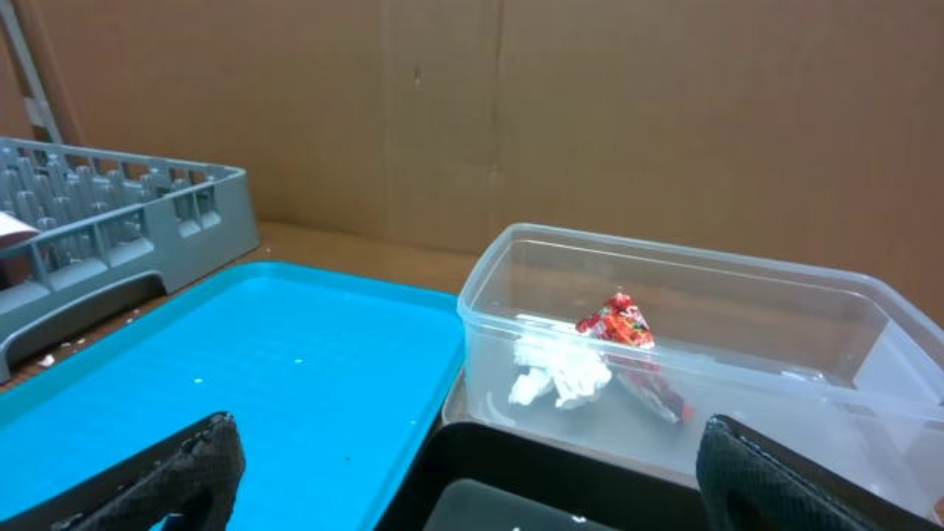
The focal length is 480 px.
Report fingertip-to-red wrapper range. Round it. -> 35 cm
